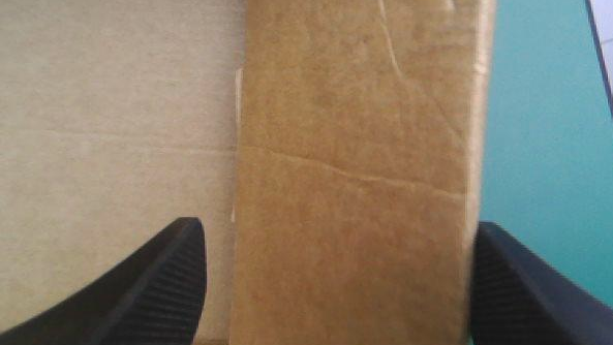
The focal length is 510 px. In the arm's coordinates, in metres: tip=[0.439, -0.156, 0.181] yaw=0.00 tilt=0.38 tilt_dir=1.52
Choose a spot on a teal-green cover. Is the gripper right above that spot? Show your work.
Teal-green cover: at (554, 176)
Spot straight below the gripper: (333, 240)
Gap right in the picture ≈ 0.096 m
Gap up in the picture ≈ 0.013 m
Picture right, in the arm's axes = (cos(yaw), sin(yaw)) = (cos(0.00), sin(0.00)) = (1.000, 0.000)
Picture up, in the arm's axes = (-sin(yaw), cos(yaw)) = (0.000, 1.000)
Move = gap right · picture right + gap up · picture up = 0.096 · (1.000, 0.000) + 0.013 · (0.000, 1.000) = (0.096, 0.013) m
Goal = tip + move = (0.439, -0.156) + (0.096, 0.013) = (0.535, -0.143) m
Length of the move = √(0.096² + 0.013²) = 0.097 m
Lined up (within 0.02 m)? 0.097 ≥ 0.02, so no
